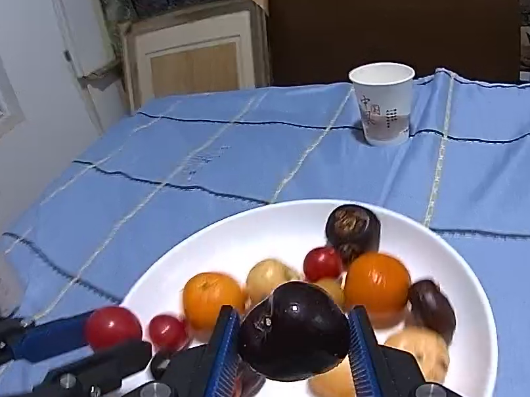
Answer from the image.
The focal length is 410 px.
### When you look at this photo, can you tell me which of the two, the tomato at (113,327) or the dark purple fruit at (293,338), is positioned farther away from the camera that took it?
the tomato

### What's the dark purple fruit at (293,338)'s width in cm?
3.1 centimeters

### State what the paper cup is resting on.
The paper cup is on the blue tablecloth.

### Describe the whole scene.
A table covered with a blue cloth with light and dark lines holds a white plate of assorted round produce in orange, red, tan and dark colors. Black and blue gripper fingers reach in from the bottom of the view around a shiny dark purple item, and another gripper at the left is by a small red one. A white paper cup stands farther back, with a pale wall and a framed wooden panel behind the table.

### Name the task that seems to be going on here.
Picking up or placing fruit

